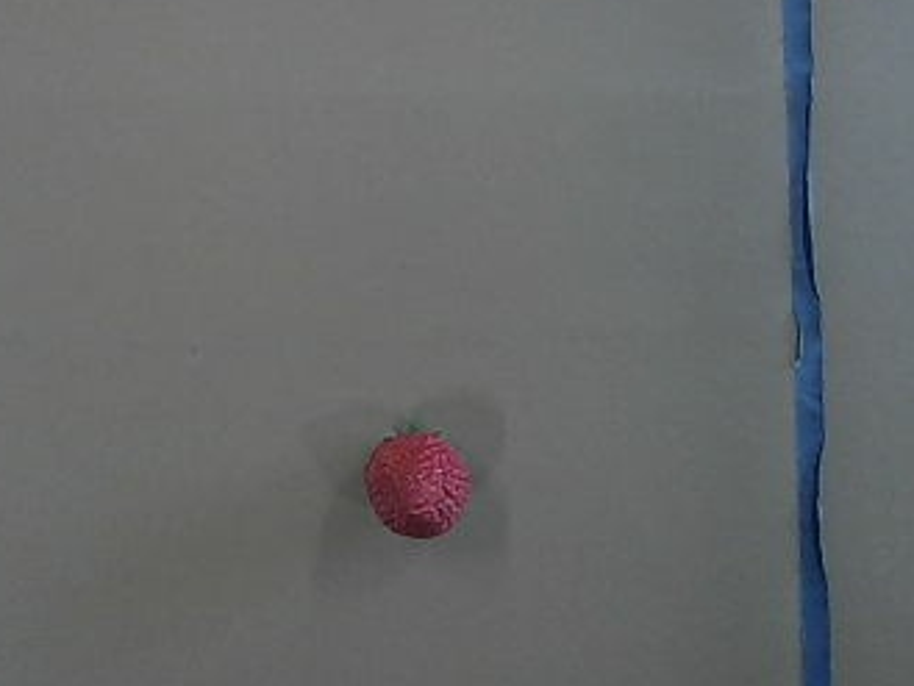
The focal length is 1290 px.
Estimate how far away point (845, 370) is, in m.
0.412
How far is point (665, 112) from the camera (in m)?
0.407
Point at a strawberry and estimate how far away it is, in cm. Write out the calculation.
Pixel: (418, 479)
Edges: (379, 445), (453, 520)
Size in the image = √((453 - 379)² + (520 - 445)²) = 105 px
True size ≈ 3.0 cm
Depth = focal length × true size / size in the image = 1290 × 3.0 / 105 = 36.9 cm
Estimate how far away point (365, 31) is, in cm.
39.8
